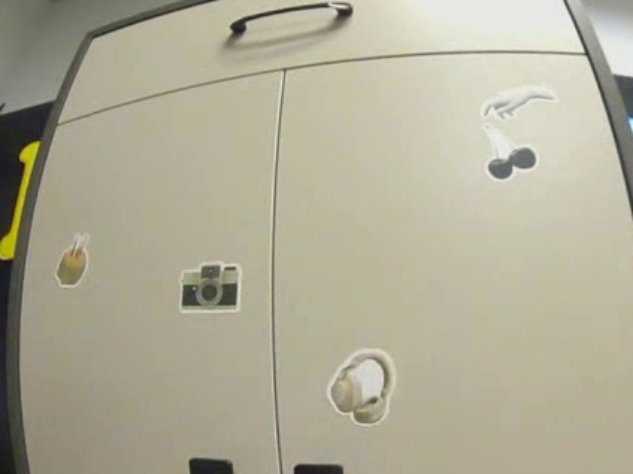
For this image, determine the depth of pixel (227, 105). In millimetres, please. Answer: 421mm
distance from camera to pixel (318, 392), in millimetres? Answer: 303mm
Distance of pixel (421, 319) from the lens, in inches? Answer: 11.9in
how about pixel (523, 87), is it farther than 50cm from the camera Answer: nope
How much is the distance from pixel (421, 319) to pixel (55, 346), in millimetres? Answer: 329mm
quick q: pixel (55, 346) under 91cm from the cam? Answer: yep
